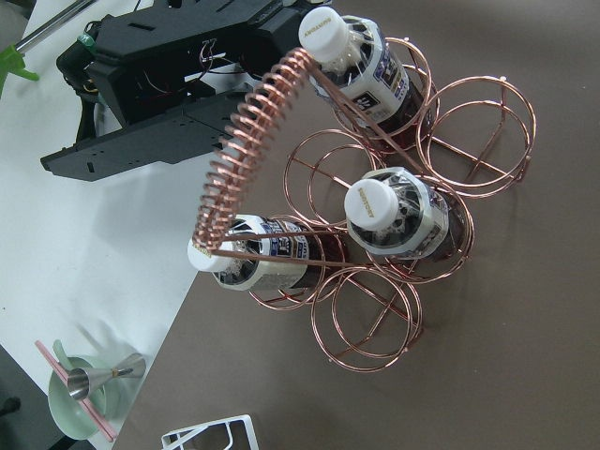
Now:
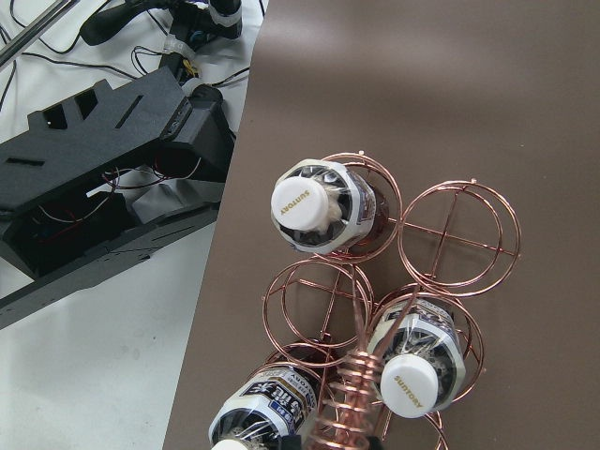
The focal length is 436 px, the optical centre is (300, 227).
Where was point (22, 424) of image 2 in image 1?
[92, 264]
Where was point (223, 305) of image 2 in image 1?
[265, 186]
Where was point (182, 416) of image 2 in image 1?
[207, 274]
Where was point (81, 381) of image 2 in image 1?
[143, 241]
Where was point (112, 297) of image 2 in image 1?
[185, 176]
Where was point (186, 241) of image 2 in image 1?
hidden
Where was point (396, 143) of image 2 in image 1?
[459, 65]
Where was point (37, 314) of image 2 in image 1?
[126, 178]
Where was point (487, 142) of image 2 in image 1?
[552, 77]
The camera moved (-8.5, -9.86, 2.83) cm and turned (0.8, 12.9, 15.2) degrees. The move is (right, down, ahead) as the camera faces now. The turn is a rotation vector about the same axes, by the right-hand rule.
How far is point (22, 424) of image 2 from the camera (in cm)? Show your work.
Same point in image 1: (92, 264)
Lens distortion: small
With the camera's turn undone = (92, 264) rotated by (-0.8, -12.9, -15.2) degrees = (-23, 351)
Disparity in y = 351 − 424 = -73 px
Pixels from centre = 351 − 227 = 124 px
Depth = (focal length × move down − pixels from centre × move ahead) ÷ disparity = (436 × (-9.86) − 124 × 2.83) ÷ (-73) = (-4298.96 − 350.92) ÷ (-73) = -4649.88 ÷ (-73) = 63.7 cm
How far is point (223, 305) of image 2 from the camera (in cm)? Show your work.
Same point in image 1: (265, 186)
Lens distortion: small
With the camera's turn undone = (265, 186) rotated by (-0.8, -12.9, -15.2) degrees = (155, 215)
Disparity in y = 215 − 305 = -90 px
Pixels from centre = 215 − 227 = -12 px
Depth = (focal length × move down − pixels from centre × move ahead) ÷ disparity = (436 × (-9.86) − (-12) × 2.83) ÷ (-90) = (-4298.96 − (-33.96)) ÷ (-90) = -4265 ÷ (-90) = 47.4 cm
